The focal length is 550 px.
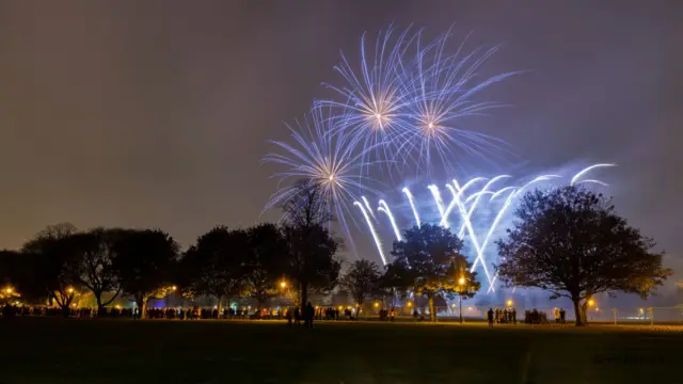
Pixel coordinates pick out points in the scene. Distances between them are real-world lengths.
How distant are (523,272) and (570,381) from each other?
50.0m

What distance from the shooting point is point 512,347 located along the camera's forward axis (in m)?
23.7

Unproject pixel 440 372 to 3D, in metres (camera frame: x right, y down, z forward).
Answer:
(2.55, 4.67, 14.28)

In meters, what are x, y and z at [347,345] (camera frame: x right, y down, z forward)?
(0.26, 6.79, 24.53)

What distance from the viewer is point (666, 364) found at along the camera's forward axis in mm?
16859

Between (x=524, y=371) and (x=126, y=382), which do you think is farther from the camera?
(x=524, y=371)

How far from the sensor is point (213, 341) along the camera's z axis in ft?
82.8

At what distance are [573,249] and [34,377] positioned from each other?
53617 millimetres

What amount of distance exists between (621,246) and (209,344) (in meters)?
46.1

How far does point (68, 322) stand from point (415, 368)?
46793mm

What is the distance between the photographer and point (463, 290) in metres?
75.1

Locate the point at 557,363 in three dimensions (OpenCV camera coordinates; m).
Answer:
(6.66, 5.28, 17.05)

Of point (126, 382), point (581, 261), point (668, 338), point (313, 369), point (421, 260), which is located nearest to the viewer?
point (126, 382)

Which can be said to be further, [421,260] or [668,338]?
[421,260]

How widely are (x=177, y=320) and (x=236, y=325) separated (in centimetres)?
2082

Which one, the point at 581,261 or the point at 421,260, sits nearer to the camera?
the point at 581,261

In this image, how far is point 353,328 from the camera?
45.2 metres

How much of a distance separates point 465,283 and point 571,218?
71.0ft

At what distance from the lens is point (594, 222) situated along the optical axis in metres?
55.8

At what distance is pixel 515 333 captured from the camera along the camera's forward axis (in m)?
37.2

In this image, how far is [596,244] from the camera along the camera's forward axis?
182 ft

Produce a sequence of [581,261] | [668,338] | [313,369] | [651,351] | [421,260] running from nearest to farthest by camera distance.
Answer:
1. [313,369]
2. [651,351]
3. [668,338]
4. [581,261]
5. [421,260]

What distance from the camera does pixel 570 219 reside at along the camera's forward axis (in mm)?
57375
